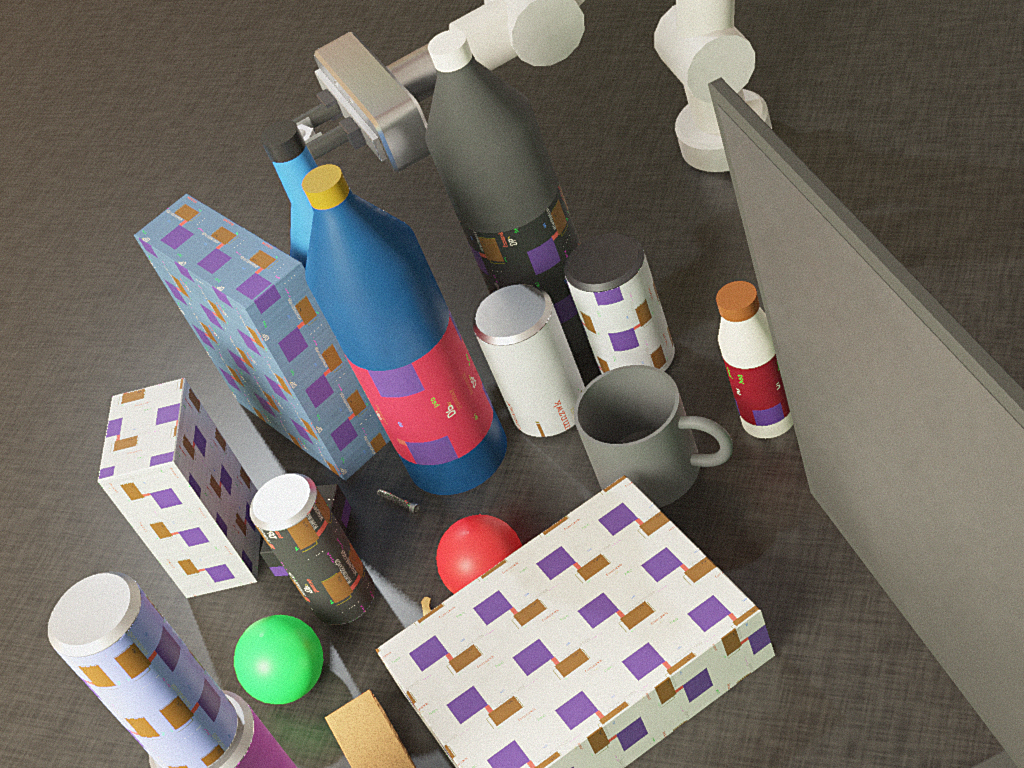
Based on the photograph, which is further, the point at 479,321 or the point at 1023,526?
the point at 479,321

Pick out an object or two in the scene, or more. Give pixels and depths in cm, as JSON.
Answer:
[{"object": "box", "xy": [580, 643], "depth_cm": 110.4}, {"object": "bottle", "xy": [752, 362], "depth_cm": 119.1}]

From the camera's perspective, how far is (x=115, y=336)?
158.3cm

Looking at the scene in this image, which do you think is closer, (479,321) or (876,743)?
(876,743)

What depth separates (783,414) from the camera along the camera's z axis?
1.240 metres

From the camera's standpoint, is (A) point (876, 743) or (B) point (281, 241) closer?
(A) point (876, 743)

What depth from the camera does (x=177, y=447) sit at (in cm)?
121.2

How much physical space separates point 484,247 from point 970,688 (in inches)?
21.98

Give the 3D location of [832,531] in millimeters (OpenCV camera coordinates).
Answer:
(238, 109, 1177)

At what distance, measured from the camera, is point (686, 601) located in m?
1.102

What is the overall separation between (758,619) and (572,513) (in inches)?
6.73

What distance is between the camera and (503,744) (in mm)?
1068

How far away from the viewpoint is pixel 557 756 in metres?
1.049

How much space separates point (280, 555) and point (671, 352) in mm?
372

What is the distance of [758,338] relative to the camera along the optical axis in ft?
3.872

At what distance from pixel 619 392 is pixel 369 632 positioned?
0.272m

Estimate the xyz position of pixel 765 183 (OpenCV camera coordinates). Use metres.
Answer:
(0.129, -0.102, 0.806)

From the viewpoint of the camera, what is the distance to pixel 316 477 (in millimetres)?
1370
